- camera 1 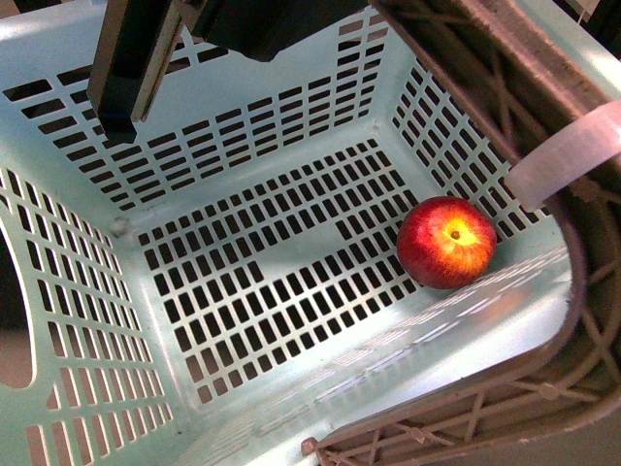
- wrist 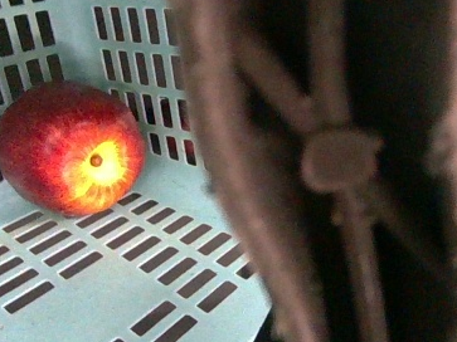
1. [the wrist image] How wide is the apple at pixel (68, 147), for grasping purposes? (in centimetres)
8.1
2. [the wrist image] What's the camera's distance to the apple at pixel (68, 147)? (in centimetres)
27.2
